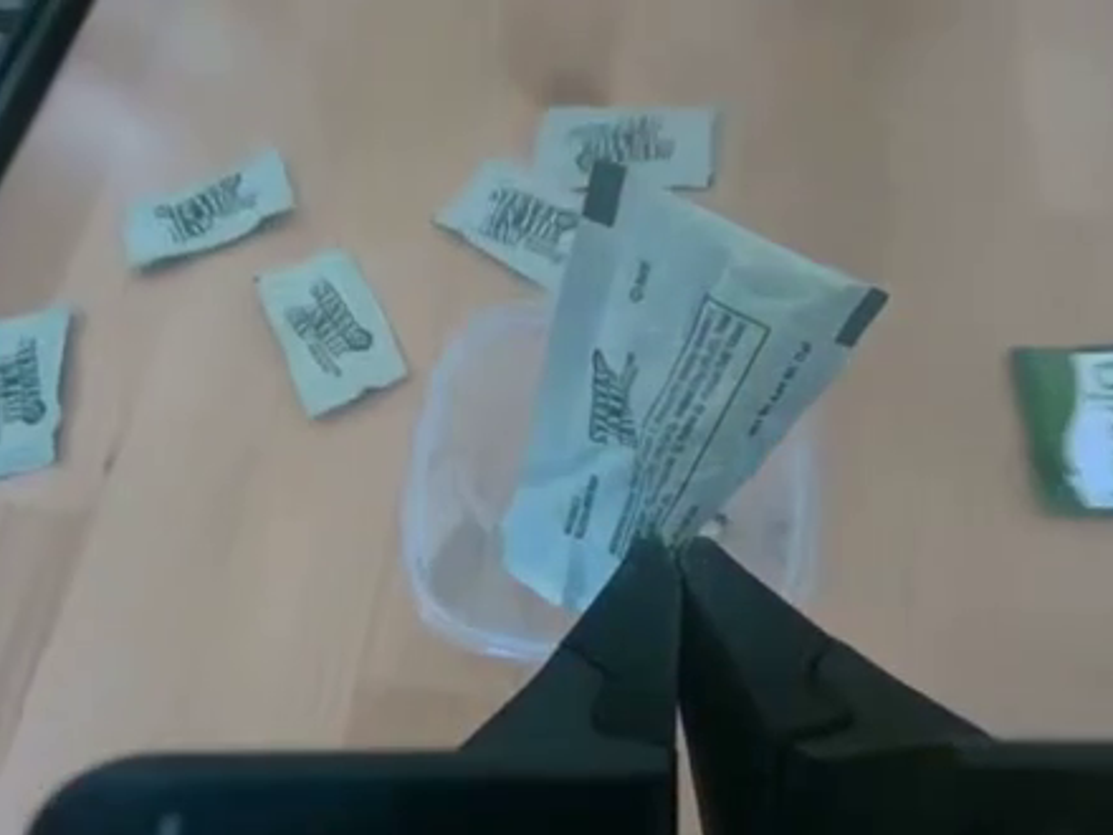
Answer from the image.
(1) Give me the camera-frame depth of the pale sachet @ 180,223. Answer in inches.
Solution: About 11.3in
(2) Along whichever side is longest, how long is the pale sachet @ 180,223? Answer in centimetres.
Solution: About 6.0cm
